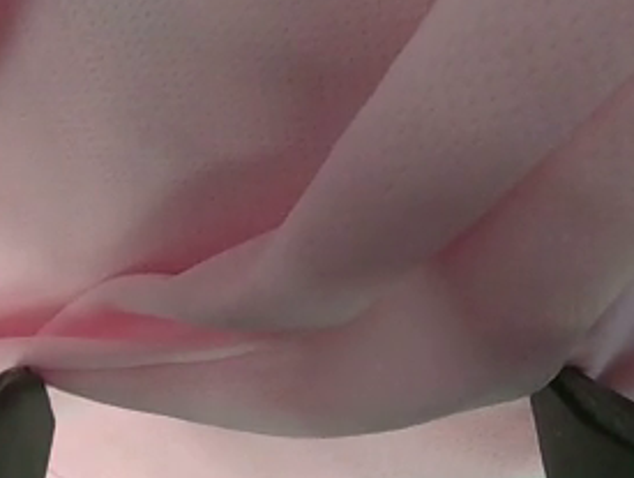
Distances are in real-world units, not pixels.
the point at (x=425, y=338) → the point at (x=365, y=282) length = 0.5 inches
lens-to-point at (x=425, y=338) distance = 5.0 inches
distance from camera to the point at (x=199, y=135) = 4.7 inches
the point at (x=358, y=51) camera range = 4.1 inches
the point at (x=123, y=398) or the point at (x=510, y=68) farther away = the point at (x=123, y=398)
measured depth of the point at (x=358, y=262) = 4.7 inches
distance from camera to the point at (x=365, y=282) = 4.8 inches
